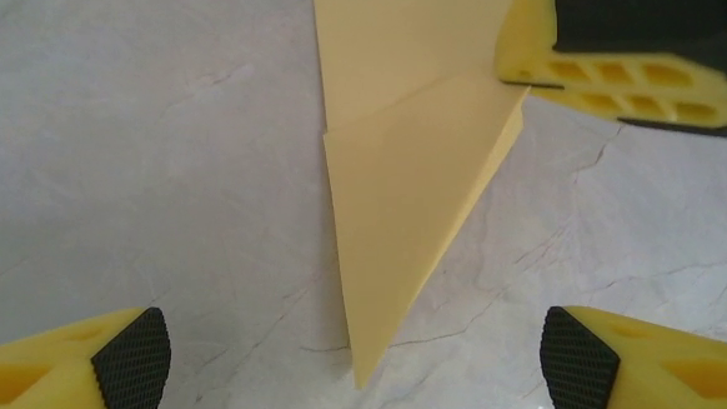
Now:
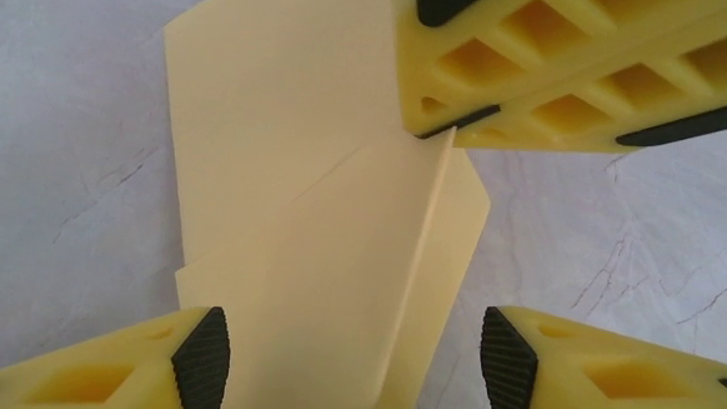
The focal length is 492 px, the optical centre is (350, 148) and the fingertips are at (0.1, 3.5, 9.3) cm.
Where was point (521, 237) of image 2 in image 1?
[495, 205]
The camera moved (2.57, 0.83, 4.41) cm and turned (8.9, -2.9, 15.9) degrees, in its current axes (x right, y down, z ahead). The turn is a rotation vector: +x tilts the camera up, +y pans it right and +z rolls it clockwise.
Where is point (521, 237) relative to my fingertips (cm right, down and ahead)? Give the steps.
Same point in image 1: (495, 205)
Lens distortion: small
Without the rotation = (495, 205) rotated by (-8.9, 2.9, -15.9) degrees = (548, 237)
Shift in x = 548 - 521 = 27 px
Pixels from centre = 548 - 350 = 198 px
Depth = (focal length * move right - pixels from centre * move ahead) / shift = (492 * 2.57 - 198 * 4.41) / 27 = (1264.44 - 873.18) / 27 = 391.26 / 27 = 14.5 cm
Right of the camera = (x - centre x) * depth / focal length = (521 - 350) * 14.5 / 492 = 5.0 cm
Down from the camera = (y - centre y) * depth / focal length = (237 - 148) * 14.5 / 492 = 2.6 cm
Offset = (right, down, depth) - fingertips = (5.0, 2.6, 14.5) - (0.1, 3.5, 9.3) = (4.9, -0.9, 5.2) cm
Between the fingers? no
